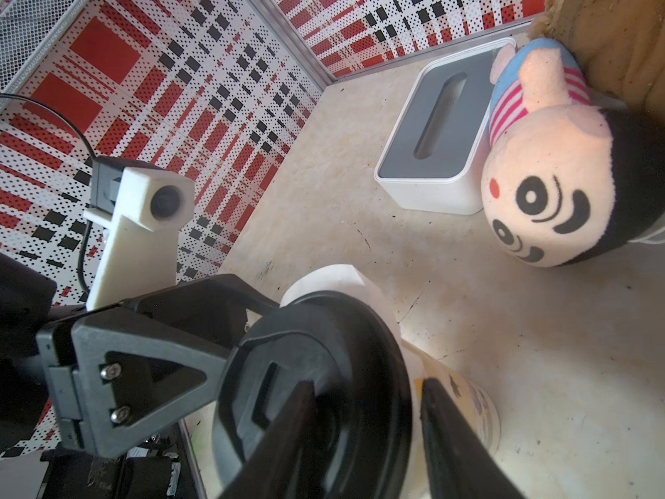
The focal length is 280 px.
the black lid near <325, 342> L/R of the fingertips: left
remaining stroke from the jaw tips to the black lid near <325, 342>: 1.4 centimeters
